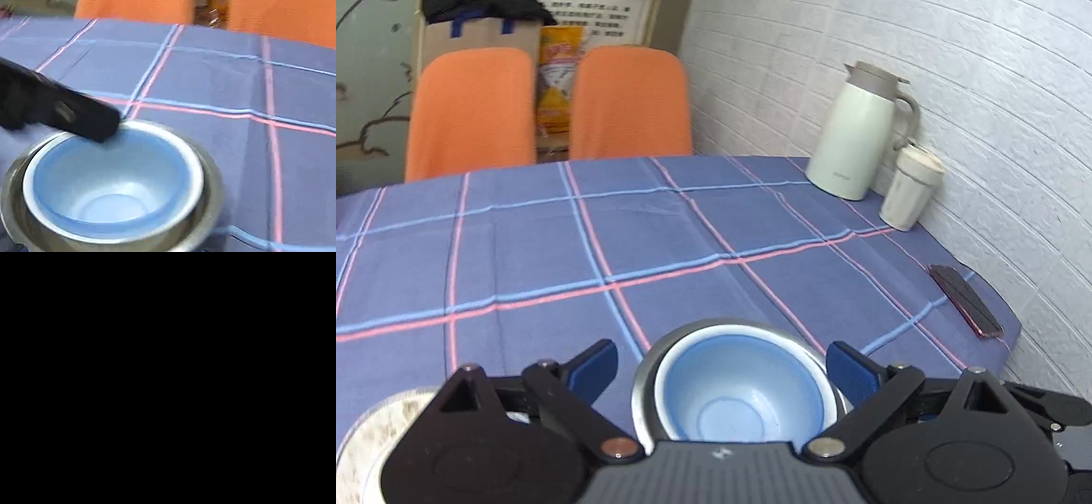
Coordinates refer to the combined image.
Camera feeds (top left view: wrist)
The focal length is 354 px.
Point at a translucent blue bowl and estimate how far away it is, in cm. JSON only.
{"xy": [113, 183], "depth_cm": 26.8}
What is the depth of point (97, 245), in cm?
17.8
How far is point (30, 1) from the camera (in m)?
1.672
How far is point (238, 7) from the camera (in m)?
0.897
